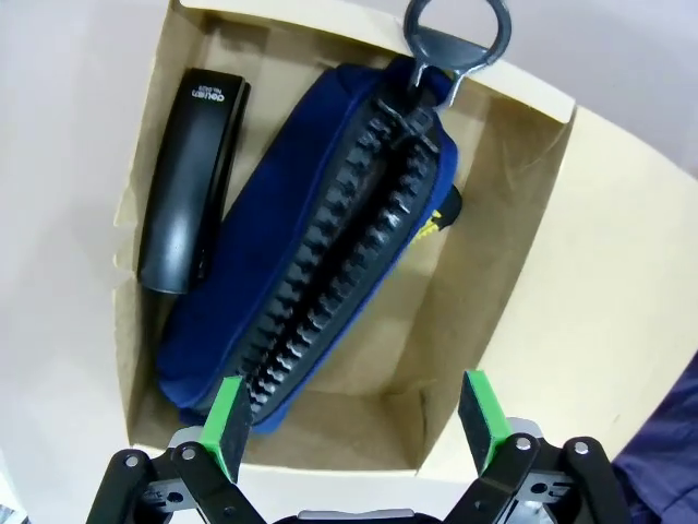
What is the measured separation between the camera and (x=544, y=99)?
0.514 feet

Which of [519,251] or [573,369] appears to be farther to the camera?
[573,369]

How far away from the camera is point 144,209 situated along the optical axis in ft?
0.552

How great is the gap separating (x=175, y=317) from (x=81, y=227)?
0.095 meters

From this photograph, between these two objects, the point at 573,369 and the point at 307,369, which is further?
the point at 573,369

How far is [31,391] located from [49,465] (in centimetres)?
11.5

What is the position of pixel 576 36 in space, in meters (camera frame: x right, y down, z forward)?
(0.166, -0.172, 0.221)

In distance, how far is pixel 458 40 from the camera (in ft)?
0.431

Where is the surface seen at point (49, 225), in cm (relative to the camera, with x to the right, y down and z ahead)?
(-20.6, -3.1, 21.6)

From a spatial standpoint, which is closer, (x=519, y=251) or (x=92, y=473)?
(x=519, y=251)

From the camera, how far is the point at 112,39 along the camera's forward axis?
18.0 centimetres

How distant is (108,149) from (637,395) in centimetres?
42.8

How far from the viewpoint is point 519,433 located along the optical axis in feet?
0.309

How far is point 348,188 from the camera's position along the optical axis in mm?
144

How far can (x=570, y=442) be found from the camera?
0.087 metres

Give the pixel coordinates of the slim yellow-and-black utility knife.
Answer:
(441, 216)

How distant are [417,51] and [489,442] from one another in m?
0.135

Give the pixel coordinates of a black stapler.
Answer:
[191,186]

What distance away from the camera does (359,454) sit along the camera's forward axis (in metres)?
0.232
